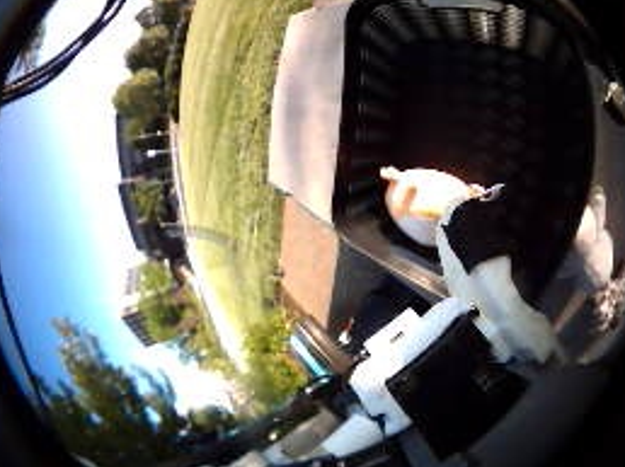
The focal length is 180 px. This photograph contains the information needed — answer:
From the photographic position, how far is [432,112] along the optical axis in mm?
222

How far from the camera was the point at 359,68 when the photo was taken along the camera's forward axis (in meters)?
0.183

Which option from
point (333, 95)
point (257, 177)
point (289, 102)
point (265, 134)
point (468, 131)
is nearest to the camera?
point (468, 131)

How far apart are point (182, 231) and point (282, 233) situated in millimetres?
1075

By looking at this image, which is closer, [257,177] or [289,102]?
[289,102]

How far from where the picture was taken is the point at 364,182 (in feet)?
0.947

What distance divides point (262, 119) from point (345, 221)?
1627 millimetres

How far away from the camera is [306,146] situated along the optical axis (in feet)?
1.531

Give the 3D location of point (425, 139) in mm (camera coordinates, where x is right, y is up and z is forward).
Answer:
(188, 152, 250)

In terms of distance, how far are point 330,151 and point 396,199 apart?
244mm

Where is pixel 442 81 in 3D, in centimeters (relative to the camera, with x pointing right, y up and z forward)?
(20.6, 23.3, 18.7)

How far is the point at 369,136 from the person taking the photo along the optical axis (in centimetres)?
25.0

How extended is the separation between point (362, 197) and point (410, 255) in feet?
0.401

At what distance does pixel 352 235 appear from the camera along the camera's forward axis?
0.881 ft

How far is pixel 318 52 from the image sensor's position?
0.321 metres

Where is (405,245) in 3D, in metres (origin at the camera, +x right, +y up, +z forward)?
(0.141, -0.020, 0.261)

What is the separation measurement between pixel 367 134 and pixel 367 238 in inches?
6.16

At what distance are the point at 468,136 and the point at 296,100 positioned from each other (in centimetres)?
43.1

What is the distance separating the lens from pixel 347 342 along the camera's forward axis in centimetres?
60.6

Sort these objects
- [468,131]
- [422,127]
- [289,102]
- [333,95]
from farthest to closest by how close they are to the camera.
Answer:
[289,102]
[333,95]
[422,127]
[468,131]

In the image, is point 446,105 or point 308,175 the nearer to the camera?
point 446,105

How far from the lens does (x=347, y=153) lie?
239 millimetres

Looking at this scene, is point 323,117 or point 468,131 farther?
point 323,117
